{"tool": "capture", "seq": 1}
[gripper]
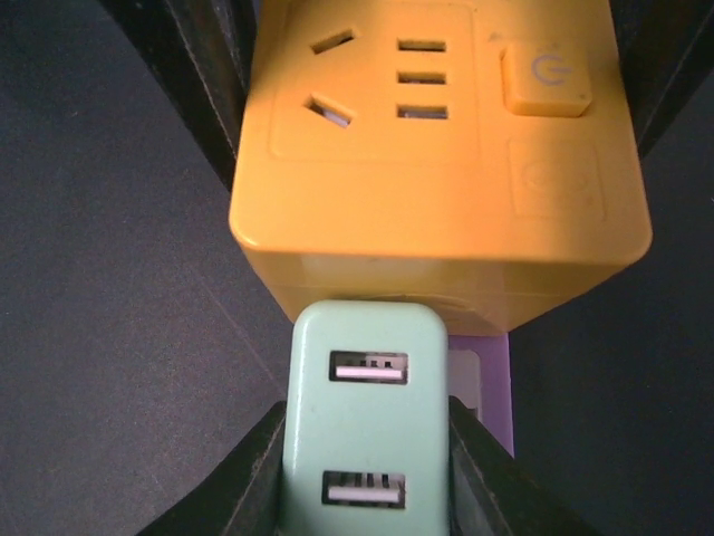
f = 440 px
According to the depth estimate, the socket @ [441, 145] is 63mm from the camera.
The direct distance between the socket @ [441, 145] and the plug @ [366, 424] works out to 43mm.
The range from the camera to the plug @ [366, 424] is 67mm.
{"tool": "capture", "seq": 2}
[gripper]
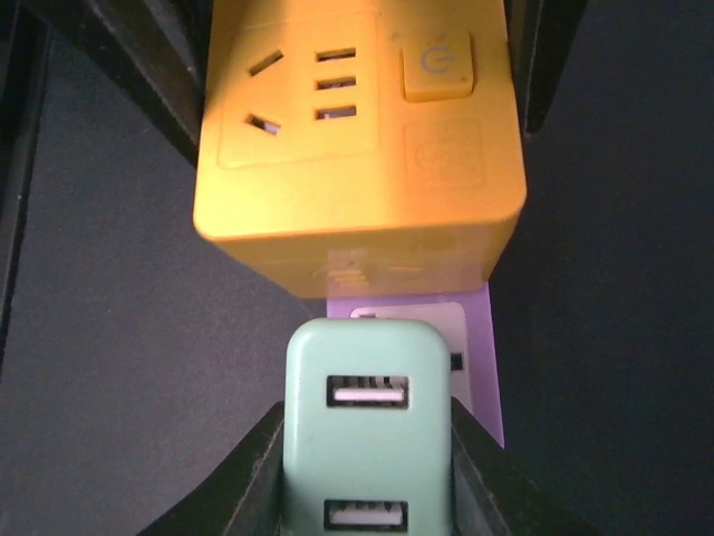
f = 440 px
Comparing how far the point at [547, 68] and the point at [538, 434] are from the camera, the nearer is the point at [547, 68].
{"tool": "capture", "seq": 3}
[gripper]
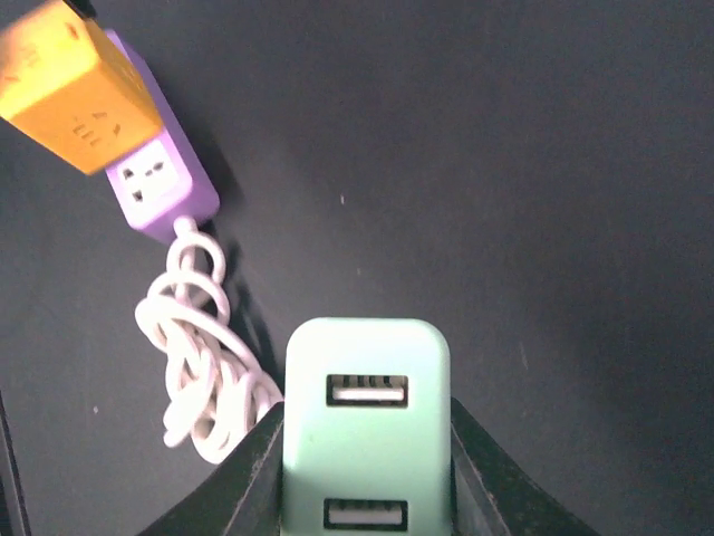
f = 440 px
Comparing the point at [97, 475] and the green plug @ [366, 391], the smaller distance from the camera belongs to the green plug @ [366, 391].
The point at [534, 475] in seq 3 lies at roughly 206mm from the camera.
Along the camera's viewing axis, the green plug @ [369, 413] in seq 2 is 66mm out.
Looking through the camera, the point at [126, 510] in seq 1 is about 133mm away.
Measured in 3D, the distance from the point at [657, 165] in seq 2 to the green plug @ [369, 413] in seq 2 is 157mm.
